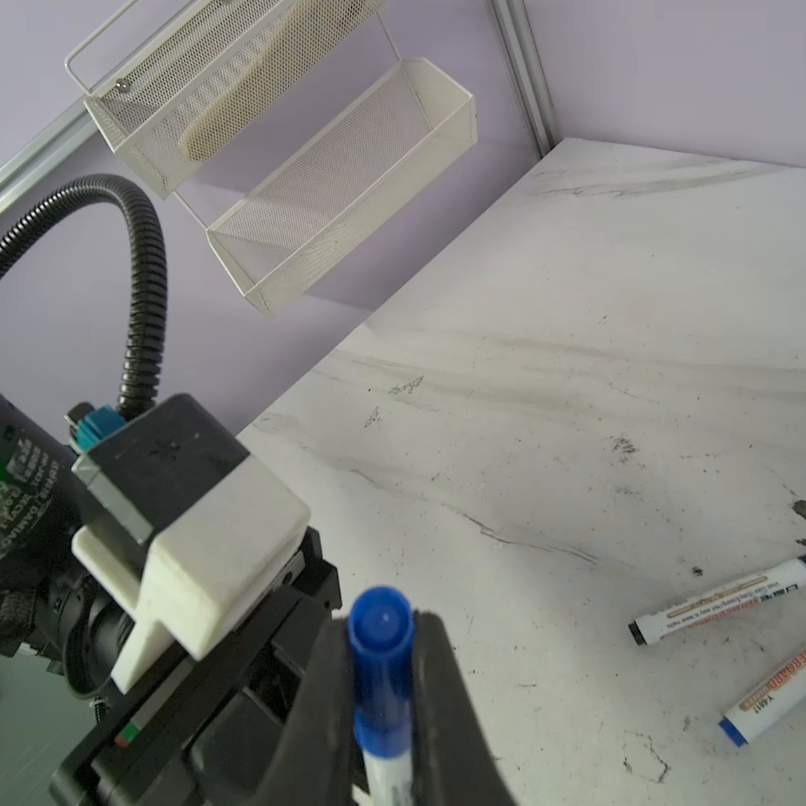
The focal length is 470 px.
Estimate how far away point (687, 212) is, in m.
0.490
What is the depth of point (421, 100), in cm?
60.6
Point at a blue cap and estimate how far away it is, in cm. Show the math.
Location: (382, 611)
Edges: (380, 587), (380, 756)
Size in pixels = 756 - 587 = 169 px
True size ≈ 3.3 cm
Distance from the camera = focal length × true size / size in pixels = 470 × 3.3 / 169 = 9.2 cm
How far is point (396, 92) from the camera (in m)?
0.601
